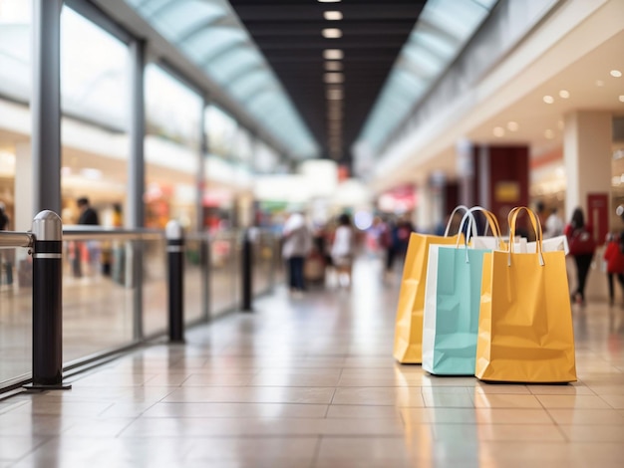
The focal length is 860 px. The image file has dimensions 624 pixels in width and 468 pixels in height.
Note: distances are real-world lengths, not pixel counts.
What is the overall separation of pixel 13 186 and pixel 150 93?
6.93 metres

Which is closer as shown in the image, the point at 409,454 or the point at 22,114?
the point at 409,454

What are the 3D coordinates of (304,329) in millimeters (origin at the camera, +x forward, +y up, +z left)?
(10922, -1215, 95)

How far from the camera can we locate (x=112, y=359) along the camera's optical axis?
8.38 m

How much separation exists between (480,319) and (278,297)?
34.3 ft

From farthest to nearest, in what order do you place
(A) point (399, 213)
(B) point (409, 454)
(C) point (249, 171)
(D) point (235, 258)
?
(A) point (399, 213) > (C) point (249, 171) > (D) point (235, 258) > (B) point (409, 454)

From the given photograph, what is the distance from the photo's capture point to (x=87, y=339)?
8.29 meters

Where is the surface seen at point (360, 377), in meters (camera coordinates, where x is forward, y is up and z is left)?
(7.05, -1.19, -0.40)

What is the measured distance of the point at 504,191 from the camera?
20453 mm

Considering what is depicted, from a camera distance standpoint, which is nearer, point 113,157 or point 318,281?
point 113,157

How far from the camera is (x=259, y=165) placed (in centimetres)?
3431

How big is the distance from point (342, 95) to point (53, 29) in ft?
41.7

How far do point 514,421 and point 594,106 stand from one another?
10.1 meters

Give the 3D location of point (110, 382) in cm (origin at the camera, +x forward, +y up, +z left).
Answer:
(693, -121, 164)

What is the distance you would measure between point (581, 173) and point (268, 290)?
6.83m

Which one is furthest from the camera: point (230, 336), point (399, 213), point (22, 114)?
point (399, 213)

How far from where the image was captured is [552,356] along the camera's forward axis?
658 centimetres

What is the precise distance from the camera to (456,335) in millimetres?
6957

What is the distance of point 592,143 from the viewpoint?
47.9 feet

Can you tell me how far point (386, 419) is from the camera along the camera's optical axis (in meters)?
5.36

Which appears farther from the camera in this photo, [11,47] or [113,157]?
[113,157]

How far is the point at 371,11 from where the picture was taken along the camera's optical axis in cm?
1155

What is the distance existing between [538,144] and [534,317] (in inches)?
623
